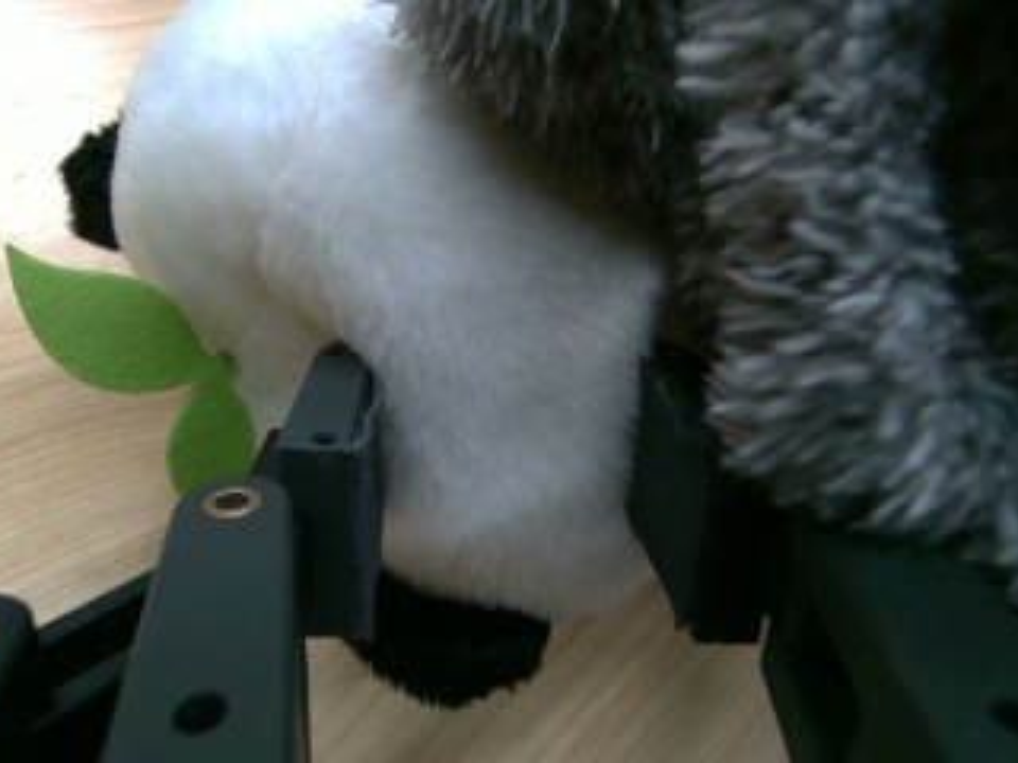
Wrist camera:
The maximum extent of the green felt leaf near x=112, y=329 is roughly 3.0 centimetres.
